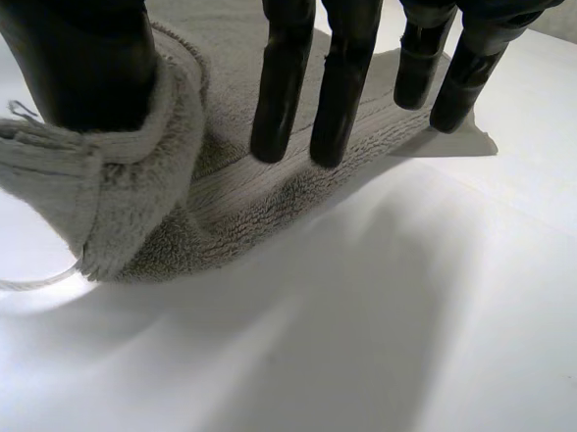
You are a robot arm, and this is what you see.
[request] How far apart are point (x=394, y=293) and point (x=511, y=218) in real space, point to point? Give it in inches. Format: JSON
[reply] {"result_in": 4.1}
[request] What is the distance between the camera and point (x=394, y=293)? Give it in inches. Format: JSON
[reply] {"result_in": 7.5}
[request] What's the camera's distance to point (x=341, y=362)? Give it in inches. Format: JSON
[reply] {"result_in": 6.6}
